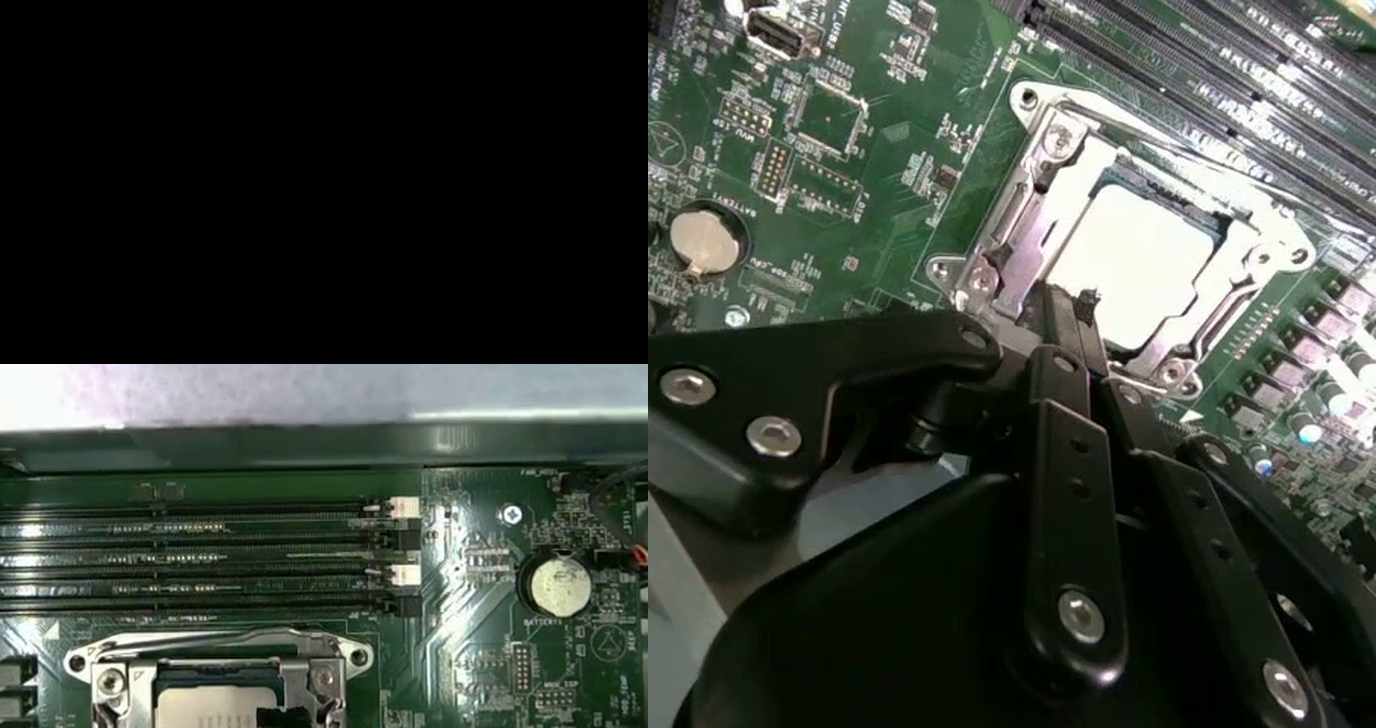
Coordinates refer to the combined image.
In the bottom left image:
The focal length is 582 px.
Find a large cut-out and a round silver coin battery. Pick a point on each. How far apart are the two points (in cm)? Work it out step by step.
Large cut-out: at (78, 663), depth ≈ 19.3 cm
Round silver coin battery: at (559, 580), depth ≈ 18.9 cm
Offset in the image plane ≈ 16.1 cm
Depth offset = 19.3 - 18.9 = 0.4 cm
Straight-line distance = √(offset in the image plane² + depth offset²) = √(16.1² + 0.4²) = 16.1 cm
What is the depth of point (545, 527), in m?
0.195
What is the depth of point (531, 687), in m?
0.194
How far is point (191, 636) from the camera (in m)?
0.192
